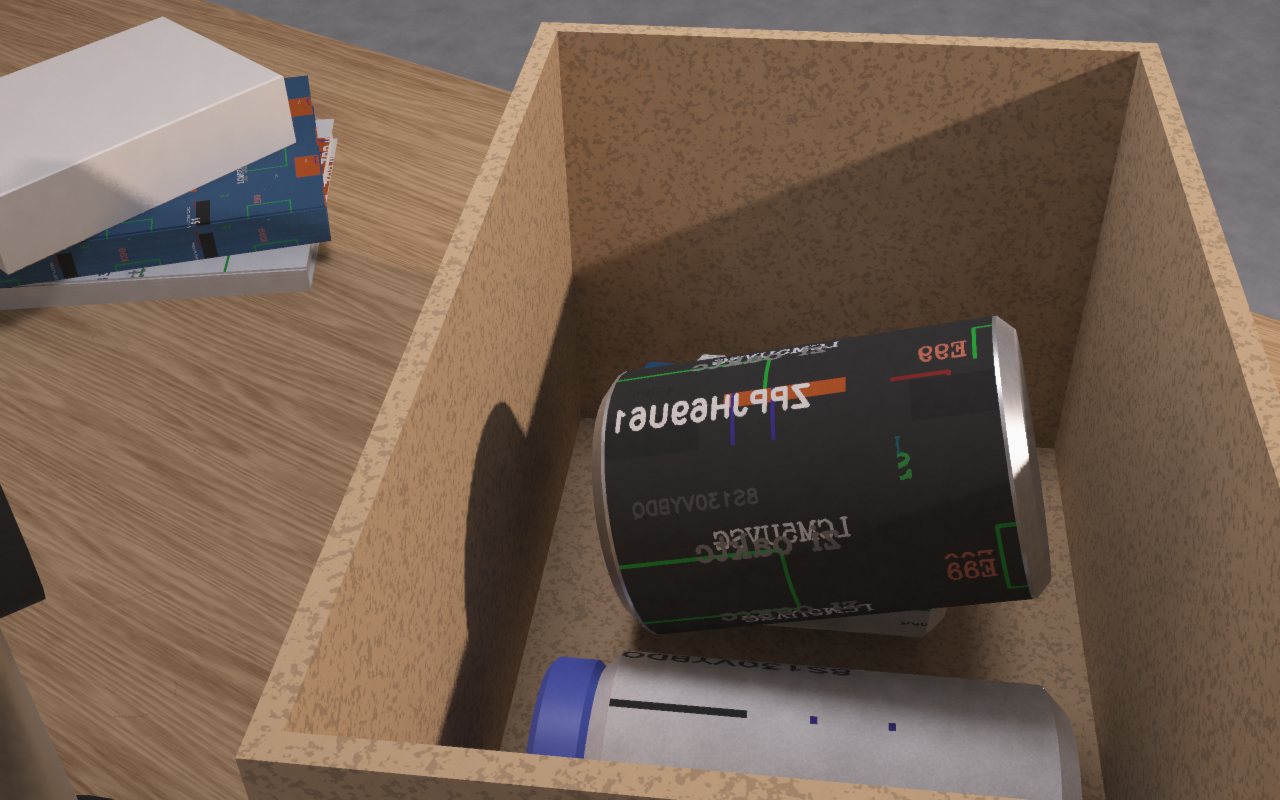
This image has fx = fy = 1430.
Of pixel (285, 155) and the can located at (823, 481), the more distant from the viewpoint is pixel (285, 155).
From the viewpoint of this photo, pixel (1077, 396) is 518 millimetres away.
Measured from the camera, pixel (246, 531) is 536 millimetres away.
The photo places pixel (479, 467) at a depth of 398 millimetres.
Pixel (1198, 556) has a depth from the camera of 352 millimetres.
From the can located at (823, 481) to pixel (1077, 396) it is 203 millimetres.
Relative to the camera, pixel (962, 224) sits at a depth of 500 millimetres.
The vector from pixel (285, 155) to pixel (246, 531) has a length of 231 millimetres.
